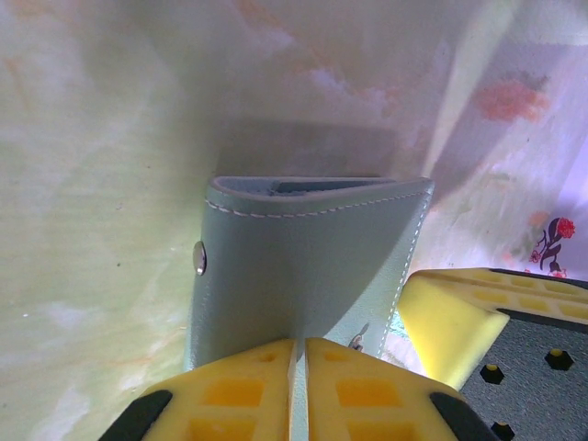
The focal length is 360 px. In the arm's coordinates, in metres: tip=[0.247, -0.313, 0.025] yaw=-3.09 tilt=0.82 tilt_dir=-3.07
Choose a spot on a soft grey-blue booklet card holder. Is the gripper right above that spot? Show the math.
Soft grey-blue booklet card holder: pixel (307, 259)
Where the gripper would land: (298, 333)
Error right in the picture ≈ -0.001 m
Error up in the picture ≈ 0.026 m
Picture right, in the arm's axes = (cos(yaw), sin(yaw)) = (cos(-3.09), sin(-3.09)) = (-0.999, -0.052)
Picture up, in the arm's axes = (-sin(yaw), cos(yaw)) = (0.052, -0.999)
Move = error right × picture right + error up × picture up = -0.001 × (-0.999, -0.052) + 0.026 × (0.052, -0.999) = (0.002, -0.026) m
Goal = tip + move = (0.247, -0.313) + (0.002, -0.026) = (0.249, -0.339) m
Length of the move = √(0.002² + (-0.026)²) = 0.026 m
Lined up (within 0.02 m)? 0.026 ≥ 0.02, so no
